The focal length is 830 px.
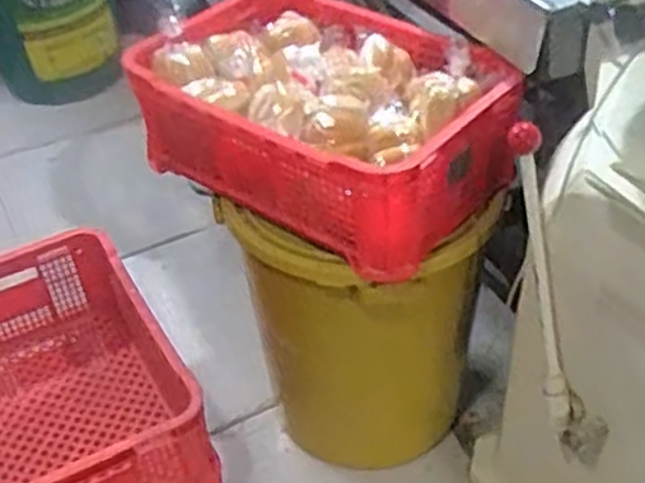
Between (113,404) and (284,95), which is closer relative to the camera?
(284,95)

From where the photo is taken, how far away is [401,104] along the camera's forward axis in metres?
1.156

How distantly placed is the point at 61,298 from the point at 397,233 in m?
0.688

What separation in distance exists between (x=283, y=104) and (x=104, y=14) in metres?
1.294

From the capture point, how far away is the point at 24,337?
148.7cm

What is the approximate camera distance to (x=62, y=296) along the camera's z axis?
1457mm

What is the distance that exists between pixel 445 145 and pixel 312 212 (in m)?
0.200

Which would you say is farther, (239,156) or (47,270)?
(47,270)

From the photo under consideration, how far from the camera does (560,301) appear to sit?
1048 mm

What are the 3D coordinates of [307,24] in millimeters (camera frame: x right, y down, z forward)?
(-22, -336, 1314)

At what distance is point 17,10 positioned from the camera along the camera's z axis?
2.120 meters

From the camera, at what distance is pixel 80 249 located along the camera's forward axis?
4.690 feet

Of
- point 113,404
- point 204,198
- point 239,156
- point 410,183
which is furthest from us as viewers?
point 204,198

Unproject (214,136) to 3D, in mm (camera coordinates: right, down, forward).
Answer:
(-143, -139, 1125)

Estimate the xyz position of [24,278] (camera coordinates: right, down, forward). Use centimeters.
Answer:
(-50.4, 6.5, 142.7)

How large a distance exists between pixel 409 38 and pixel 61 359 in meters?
0.802

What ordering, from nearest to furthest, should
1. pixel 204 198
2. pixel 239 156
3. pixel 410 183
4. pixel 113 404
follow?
pixel 410 183 → pixel 239 156 → pixel 113 404 → pixel 204 198

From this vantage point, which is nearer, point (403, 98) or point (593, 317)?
point (593, 317)

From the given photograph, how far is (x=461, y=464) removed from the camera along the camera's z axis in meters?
1.502

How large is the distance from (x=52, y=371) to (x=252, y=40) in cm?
66.7

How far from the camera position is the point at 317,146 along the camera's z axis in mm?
1061

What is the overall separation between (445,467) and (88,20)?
1.489m

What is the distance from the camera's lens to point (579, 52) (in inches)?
41.14
